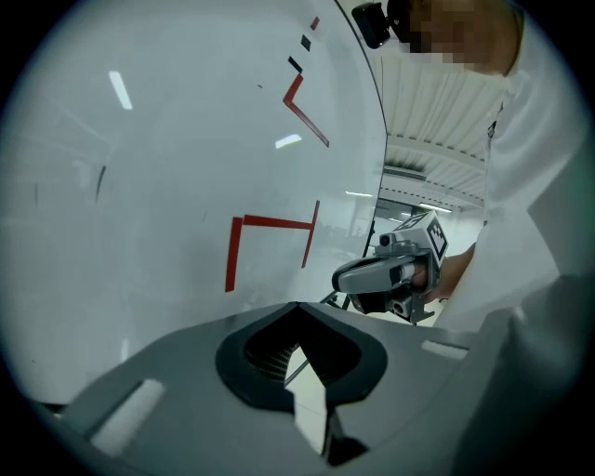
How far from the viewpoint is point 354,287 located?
0.146m

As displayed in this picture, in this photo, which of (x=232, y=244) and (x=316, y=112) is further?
(x=316, y=112)

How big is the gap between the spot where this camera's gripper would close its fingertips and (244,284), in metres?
0.082

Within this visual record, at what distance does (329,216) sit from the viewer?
0.932 feet

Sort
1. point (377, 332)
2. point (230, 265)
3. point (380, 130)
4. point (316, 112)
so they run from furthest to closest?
1. point (380, 130)
2. point (316, 112)
3. point (230, 265)
4. point (377, 332)

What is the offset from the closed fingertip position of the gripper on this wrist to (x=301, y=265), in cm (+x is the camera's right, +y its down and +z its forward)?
(-0.1, -0.2, 13.5)

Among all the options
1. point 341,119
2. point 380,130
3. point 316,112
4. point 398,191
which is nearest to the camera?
point 316,112

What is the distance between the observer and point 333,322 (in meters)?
0.069

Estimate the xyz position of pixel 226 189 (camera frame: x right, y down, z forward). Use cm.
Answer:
(-6.2, -4.1, 11.1)

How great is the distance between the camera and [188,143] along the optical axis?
0.247 feet

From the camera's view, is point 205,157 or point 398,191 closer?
point 205,157

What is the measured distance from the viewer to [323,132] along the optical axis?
195mm

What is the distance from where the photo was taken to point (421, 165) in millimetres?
2248

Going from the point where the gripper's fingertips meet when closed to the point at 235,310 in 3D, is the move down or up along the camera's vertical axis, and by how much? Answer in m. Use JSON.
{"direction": "down", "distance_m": 0.037}

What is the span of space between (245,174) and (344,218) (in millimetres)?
293

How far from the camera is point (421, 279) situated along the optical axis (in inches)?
5.99

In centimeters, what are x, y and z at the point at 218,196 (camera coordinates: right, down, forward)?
(-6.7, -3.4, 10.7)

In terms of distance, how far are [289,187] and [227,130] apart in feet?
0.313

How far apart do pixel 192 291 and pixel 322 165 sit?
0.793ft

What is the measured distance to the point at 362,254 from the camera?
0.753m

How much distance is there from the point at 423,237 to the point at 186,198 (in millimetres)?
258

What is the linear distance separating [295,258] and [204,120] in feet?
0.670

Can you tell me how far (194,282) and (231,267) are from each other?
38 millimetres

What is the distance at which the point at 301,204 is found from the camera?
200 millimetres

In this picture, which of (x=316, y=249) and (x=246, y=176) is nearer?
(x=246, y=176)

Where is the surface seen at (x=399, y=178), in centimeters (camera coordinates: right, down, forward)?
(250.8, -144.7, 288.5)

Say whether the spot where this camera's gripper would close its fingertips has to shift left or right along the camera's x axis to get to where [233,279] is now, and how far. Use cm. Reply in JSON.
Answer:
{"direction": "left", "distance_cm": 7.7}
